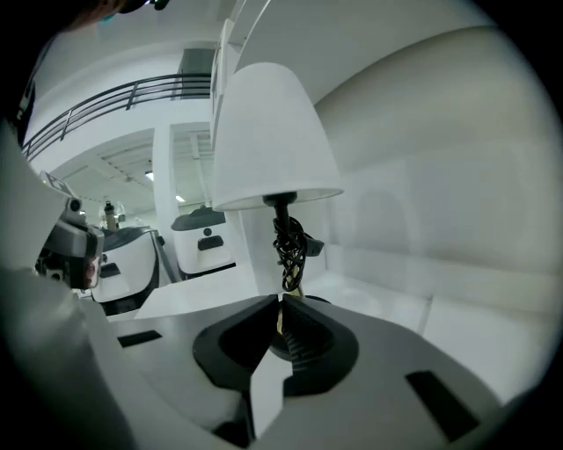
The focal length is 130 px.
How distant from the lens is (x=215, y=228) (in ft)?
2.716

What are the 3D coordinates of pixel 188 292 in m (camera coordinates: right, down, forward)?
(-0.302, 0.214, 0.352)

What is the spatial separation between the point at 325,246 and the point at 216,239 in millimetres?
719

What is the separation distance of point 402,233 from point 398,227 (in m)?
0.015

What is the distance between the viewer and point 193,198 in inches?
94.62

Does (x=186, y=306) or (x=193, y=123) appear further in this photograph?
(x=193, y=123)

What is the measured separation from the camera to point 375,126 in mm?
205

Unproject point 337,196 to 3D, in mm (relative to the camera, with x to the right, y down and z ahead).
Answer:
(147, -79, 334)

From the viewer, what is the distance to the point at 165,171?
117.1 cm

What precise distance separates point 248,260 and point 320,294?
0.177 metres

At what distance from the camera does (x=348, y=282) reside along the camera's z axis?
296 mm

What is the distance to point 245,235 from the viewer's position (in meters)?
0.264

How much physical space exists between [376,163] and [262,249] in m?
0.303

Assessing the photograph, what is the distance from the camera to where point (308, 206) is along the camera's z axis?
1.127 feet

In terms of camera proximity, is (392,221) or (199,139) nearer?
(392,221)

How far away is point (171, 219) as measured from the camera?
122.3cm

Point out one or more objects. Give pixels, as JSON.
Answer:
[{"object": "lamp", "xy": [274, 141]}]

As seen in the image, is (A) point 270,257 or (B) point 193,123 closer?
(A) point 270,257
